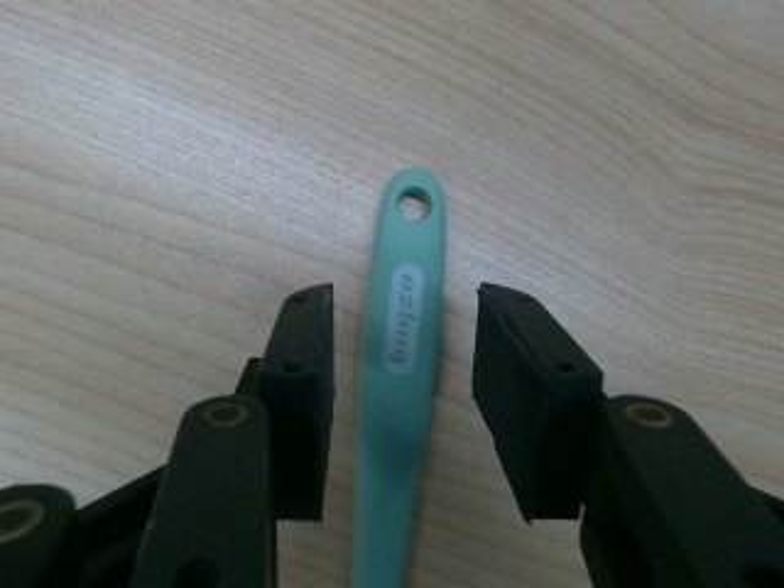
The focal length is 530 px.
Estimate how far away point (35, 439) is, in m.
0.126
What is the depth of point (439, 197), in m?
0.121
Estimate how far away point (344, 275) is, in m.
0.127
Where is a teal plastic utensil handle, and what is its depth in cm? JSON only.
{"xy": [407, 270], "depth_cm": 12.0}
